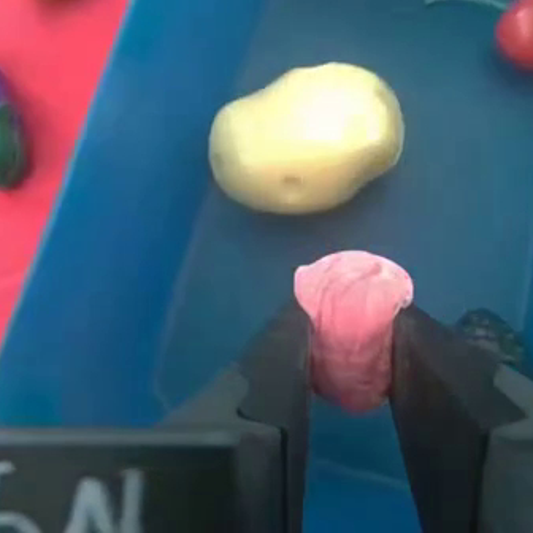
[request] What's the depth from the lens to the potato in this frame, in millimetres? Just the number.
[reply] 143
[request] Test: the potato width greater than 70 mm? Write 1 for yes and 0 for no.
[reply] 0
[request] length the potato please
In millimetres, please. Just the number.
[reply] 58
